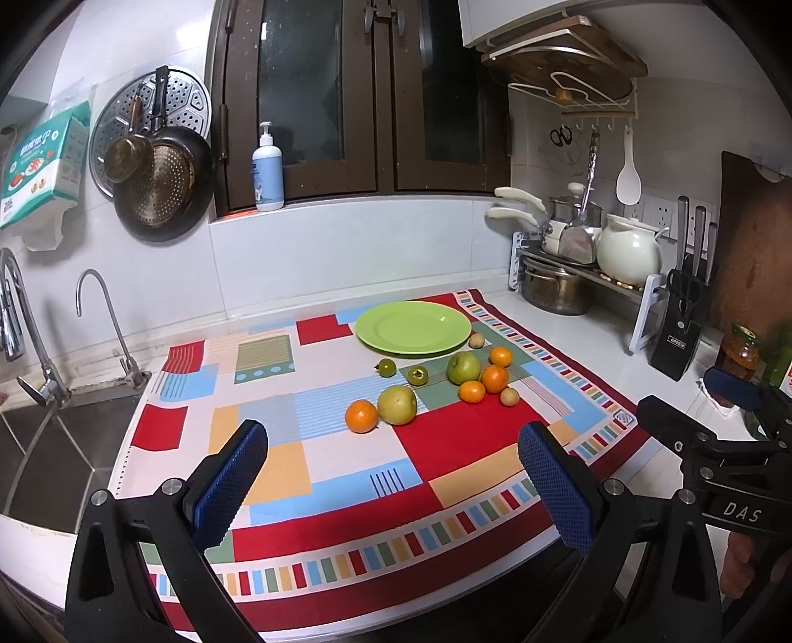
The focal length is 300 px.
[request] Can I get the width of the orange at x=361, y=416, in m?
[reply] Approx. 0.038 m.
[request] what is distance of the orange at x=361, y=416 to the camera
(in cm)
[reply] Approx. 34.7 cm.
